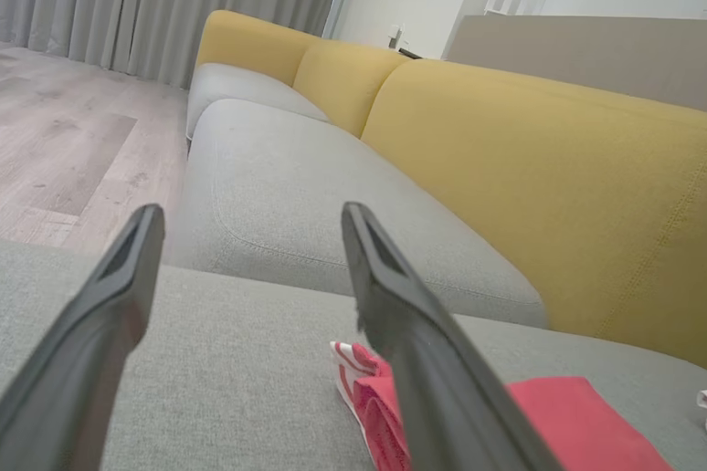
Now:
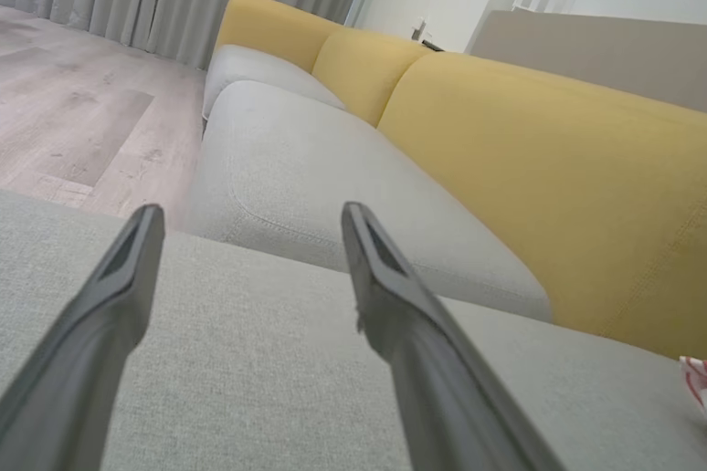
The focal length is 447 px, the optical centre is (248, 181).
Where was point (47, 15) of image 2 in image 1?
[24, 43]
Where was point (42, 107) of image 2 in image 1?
[23, 137]
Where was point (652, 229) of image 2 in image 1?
[639, 226]
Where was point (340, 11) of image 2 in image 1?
[316, 24]
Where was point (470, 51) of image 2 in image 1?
[447, 57]
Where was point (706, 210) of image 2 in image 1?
[691, 203]
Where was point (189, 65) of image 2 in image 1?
[171, 85]
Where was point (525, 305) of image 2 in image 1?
[520, 310]
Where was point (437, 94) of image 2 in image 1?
[417, 101]
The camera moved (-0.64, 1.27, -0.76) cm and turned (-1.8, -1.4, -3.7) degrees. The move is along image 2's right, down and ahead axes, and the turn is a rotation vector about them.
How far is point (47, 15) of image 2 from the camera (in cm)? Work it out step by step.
Match in image 1: (24, 43)
Lens distortion: small
With the camera's turn undone = (24, 43) rotated by (1.8, 1.4, 3.7) degrees = (45, 15)
Disparity in x = 45 - 47 = -2 px, too small to triangulate
Estimated depth ≈ 331.9 cm
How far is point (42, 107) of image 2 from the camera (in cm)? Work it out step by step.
Match in image 1: (23, 137)
Lens distortion: small
With the camera's turn undone = (23, 137) rotated by (1.8, 1.4, 3.7) degrees = (39, 109)
Disparity in x = 39 - 42 = -3 px, too small to triangulate
Estimated depth ≈ 162.8 cm
